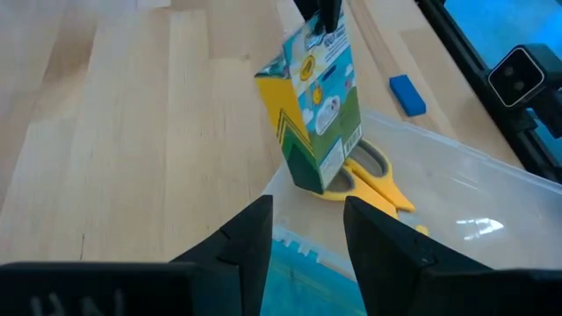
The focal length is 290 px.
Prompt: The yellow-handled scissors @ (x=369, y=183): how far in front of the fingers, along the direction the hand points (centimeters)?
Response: 12.6 cm

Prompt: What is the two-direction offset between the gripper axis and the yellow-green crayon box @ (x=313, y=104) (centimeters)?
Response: Right: 0.8 cm; up: 2.8 cm

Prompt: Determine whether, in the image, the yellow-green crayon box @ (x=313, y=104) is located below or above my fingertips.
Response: Above

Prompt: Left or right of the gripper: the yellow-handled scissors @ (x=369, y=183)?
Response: Right

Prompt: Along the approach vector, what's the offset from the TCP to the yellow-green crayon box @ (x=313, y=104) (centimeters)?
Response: 8.1 cm

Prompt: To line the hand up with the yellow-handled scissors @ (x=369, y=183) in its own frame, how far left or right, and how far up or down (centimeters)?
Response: Right: 6.3 cm; down: 4.6 cm

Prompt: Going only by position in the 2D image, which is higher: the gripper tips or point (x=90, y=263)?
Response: The gripper tips

